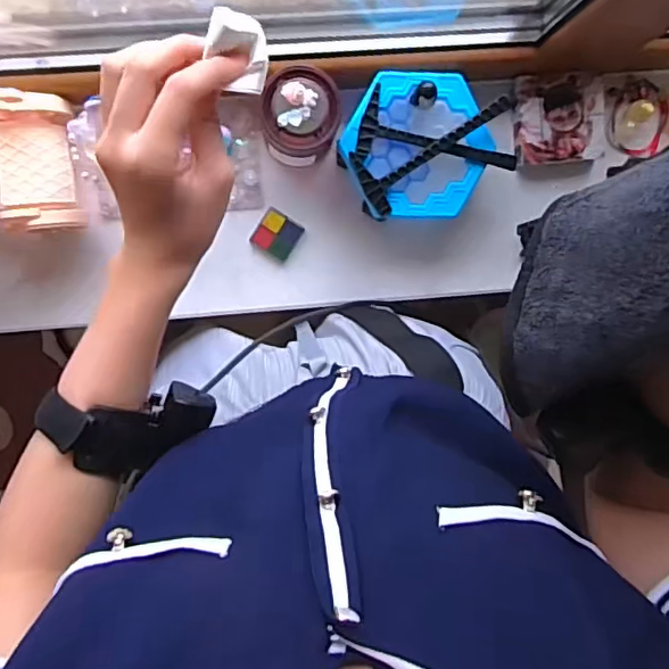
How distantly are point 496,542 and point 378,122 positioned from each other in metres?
0.384

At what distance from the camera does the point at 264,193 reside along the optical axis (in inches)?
23.33

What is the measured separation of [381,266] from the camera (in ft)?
2.001

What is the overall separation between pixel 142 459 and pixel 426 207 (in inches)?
12.59

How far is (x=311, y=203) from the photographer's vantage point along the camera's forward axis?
60.0 cm

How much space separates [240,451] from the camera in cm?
34.6

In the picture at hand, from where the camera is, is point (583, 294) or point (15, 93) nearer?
point (583, 294)

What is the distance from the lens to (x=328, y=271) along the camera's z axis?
610 mm

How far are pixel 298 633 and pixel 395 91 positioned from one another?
17.46 inches

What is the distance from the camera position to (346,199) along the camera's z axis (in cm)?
60.1

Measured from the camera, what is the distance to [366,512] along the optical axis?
0.277m

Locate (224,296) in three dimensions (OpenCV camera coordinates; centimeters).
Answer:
(-10.3, -3.6, 59.5)

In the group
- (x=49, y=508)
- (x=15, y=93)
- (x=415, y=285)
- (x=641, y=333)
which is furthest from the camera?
(x=415, y=285)

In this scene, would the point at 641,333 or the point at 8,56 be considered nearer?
the point at 641,333

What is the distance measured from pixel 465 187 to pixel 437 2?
0.155m

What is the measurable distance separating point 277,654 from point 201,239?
0.203 metres

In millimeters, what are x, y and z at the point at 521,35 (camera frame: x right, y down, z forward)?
(165, -263, 555)

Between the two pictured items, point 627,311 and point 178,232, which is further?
point 178,232

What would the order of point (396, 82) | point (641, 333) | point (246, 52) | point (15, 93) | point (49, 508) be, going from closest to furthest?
point (641, 333) < point (246, 52) < point (49, 508) < point (15, 93) < point (396, 82)

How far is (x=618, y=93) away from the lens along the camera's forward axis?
0.594m

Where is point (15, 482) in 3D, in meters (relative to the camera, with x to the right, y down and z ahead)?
(-0.174, 0.081, 0.345)

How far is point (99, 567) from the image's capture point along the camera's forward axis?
0.857 ft

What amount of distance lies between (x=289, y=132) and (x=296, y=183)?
0.323 ft
